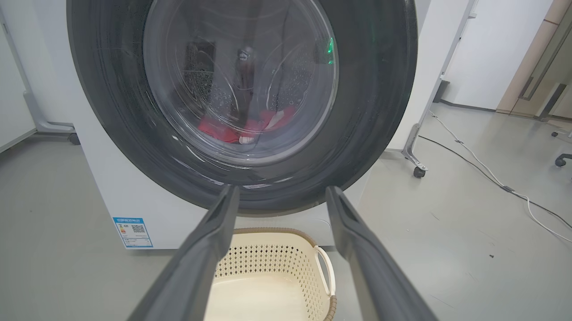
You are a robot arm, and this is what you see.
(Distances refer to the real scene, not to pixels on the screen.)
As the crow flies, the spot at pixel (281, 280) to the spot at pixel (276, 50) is 19.5 inches.
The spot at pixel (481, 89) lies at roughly 97.7 inches from the camera.
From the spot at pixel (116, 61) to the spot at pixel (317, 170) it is 14.2 inches.
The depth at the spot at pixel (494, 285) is 22.8 inches.
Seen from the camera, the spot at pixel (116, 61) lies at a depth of 12.3 inches.
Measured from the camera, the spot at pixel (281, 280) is 20.3 inches away.
